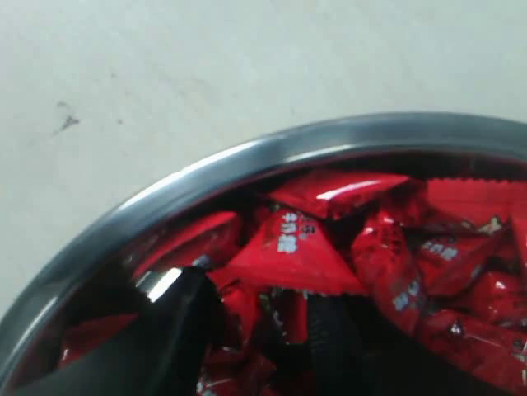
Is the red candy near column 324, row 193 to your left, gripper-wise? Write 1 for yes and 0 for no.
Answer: 0
